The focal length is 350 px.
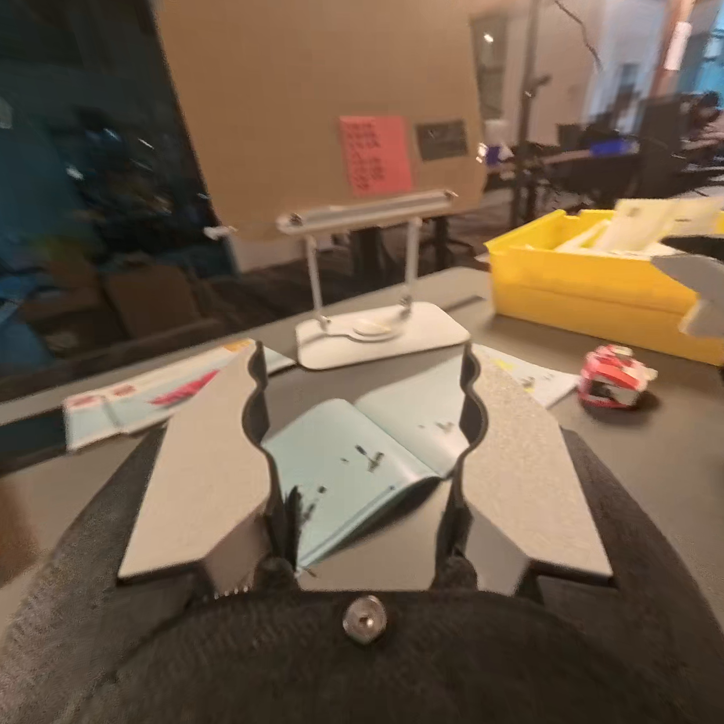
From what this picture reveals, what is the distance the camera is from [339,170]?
409 millimetres

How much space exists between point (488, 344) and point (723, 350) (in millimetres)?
222

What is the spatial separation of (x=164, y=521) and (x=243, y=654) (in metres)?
0.03

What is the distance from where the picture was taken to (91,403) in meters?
0.41

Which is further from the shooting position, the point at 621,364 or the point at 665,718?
the point at 621,364

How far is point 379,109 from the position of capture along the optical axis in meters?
0.41

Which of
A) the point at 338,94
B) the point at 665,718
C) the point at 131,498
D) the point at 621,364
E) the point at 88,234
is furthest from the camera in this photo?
the point at 88,234

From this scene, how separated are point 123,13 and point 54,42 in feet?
2.15

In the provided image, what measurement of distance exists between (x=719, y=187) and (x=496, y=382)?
1814 mm

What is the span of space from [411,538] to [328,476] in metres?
0.07

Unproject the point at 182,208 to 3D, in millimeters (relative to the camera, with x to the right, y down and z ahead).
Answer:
(-1857, -1579, 3793)

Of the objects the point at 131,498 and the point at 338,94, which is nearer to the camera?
the point at 131,498

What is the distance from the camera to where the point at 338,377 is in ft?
1.36

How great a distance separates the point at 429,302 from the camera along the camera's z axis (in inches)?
23.74

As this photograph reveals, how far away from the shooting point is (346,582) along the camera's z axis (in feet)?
0.66

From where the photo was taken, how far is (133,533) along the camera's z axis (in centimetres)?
6.4

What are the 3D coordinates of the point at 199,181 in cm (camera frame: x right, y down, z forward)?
(-163.3, -181.1, 370.9)

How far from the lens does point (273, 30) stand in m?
0.37

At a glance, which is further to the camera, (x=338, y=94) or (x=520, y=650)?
(x=338, y=94)

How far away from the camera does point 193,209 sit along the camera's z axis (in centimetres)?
380.6

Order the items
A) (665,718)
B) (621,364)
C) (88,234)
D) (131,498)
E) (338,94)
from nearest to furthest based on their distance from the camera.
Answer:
(665,718)
(131,498)
(621,364)
(338,94)
(88,234)

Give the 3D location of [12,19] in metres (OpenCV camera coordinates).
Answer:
(-2.834, -2.772, 3.075)

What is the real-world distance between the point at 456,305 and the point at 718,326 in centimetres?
34.7
